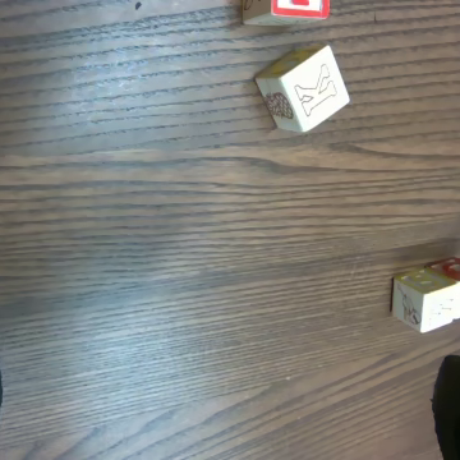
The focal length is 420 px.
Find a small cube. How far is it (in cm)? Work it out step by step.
Location: (302, 84)
Endpoints: (267, 107), (339, 71)
Size in pixels = √((339 - 267)² + (107 - 71)²) = 80 px
True size ≈ 3.9 cm
Depth = focal length × true size / size in pixels = 420 × 3.9 / 80 = 20.5 cm
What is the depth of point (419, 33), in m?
0.243
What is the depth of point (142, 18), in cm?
18.9
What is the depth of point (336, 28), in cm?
22.4
